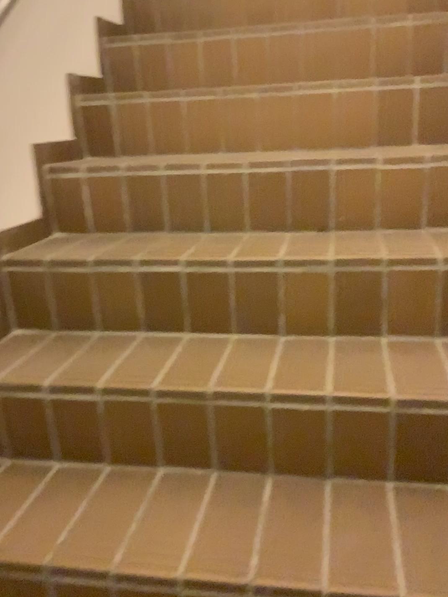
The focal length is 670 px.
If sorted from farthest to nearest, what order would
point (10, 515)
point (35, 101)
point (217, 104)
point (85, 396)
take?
point (217, 104) > point (35, 101) > point (85, 396) > point (10, 515)

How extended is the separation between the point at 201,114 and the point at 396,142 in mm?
555

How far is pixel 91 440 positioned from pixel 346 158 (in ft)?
2.89

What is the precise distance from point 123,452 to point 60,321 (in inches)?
15.5

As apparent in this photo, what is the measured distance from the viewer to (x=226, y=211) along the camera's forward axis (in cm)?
169

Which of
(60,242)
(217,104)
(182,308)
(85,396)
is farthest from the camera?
(217,104)

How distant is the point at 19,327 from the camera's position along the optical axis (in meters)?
1.56

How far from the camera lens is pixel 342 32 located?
84.7 inches

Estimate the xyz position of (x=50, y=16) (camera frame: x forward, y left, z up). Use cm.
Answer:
(186, 48, 79)

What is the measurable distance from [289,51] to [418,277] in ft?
3.51

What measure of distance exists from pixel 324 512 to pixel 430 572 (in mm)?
205

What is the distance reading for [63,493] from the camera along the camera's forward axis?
123cm

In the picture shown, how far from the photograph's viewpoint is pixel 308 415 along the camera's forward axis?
1191 mm

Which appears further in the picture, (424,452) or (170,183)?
(170,183)

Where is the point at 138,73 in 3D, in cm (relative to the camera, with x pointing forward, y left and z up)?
(216, 28, 73)

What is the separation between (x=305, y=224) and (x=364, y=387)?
1.85ft

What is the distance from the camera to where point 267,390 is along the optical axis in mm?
1208

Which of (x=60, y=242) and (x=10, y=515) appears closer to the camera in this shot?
(x=10, y=515)

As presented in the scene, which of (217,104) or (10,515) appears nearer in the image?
(10,515)

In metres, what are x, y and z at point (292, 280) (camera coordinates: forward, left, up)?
(1.42, -0.14, 0.04)

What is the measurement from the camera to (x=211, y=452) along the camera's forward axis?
4.14 ft

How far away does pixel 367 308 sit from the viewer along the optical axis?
142 centimetres

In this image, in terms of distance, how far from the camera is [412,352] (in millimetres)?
1370
